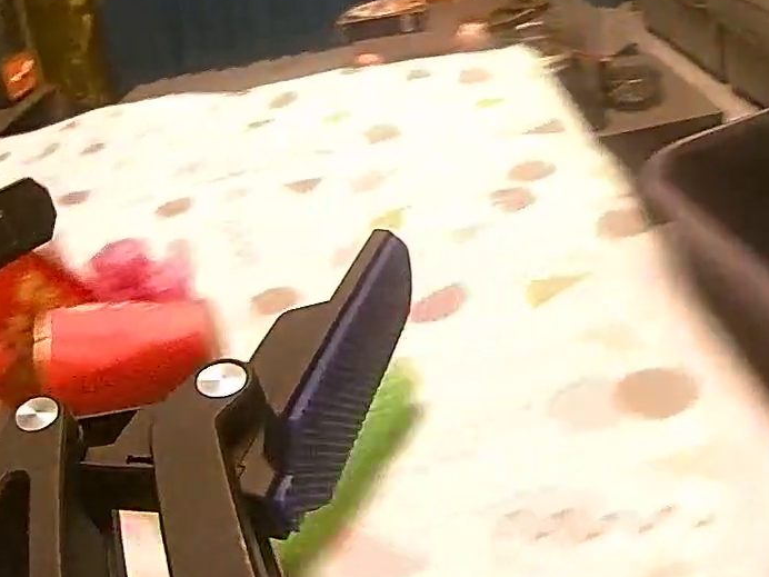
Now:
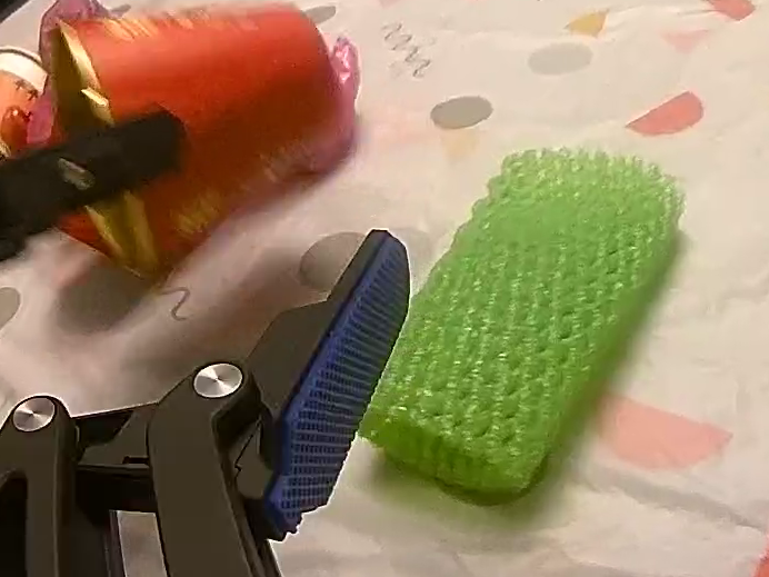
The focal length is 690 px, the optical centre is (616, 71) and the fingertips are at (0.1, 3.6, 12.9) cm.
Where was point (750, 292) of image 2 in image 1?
[464, 453]
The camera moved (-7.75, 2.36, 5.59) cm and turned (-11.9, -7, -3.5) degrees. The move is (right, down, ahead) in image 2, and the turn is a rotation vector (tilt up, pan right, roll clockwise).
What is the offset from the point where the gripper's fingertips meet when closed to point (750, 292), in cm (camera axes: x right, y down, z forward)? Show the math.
Match in image 1: (464, 453)
Lens distortion: too large to triangulate
Depth ≈ 20.4 cm
Right of the camera ≈ 4.2 cm
Down from the camera ≈ 6.9 cm
Offset = (right, down, depth) - fingertips = (4.2, 6.9, 20.4) - (0.1, 3.6, 12.9) = (4.1, 3.3, 7.5) cm
Would the fingertips close on that exact spot? no
